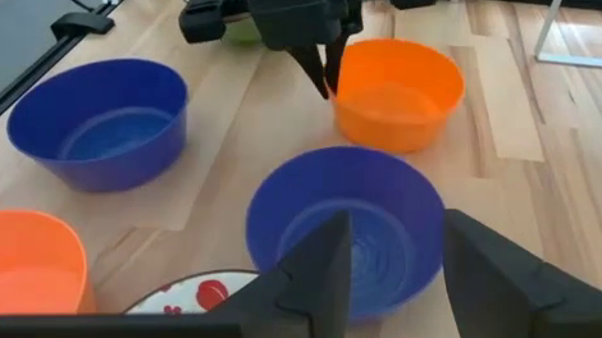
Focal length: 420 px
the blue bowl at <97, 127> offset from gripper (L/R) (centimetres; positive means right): -23
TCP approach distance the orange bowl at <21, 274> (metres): 0.11
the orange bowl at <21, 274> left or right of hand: left
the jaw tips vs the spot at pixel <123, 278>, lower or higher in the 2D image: higher
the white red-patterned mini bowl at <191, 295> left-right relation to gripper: left
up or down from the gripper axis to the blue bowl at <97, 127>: down
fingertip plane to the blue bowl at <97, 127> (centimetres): 24
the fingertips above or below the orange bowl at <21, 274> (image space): above
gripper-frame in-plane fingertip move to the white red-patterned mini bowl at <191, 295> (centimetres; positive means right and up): (-9, -8)
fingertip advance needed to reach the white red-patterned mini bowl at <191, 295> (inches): 3
